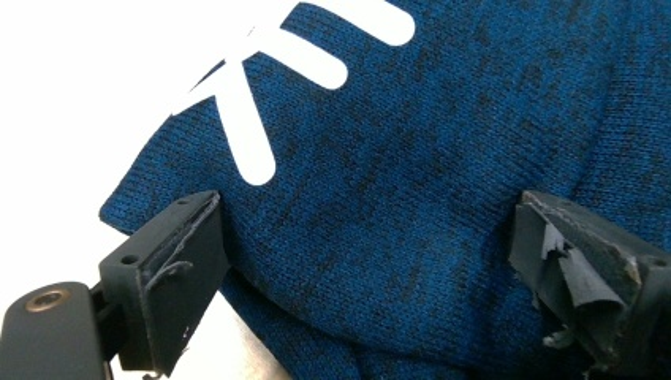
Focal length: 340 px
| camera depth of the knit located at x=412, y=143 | 11.5 cm |
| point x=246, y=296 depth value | 10.2 cm |
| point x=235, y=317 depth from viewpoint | 10.5 cm |
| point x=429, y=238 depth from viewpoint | 9.6 cm |
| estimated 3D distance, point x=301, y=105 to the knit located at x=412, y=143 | 4.0 cm |
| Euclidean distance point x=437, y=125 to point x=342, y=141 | 3.2 cm |
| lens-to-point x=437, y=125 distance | 11.6 cm |
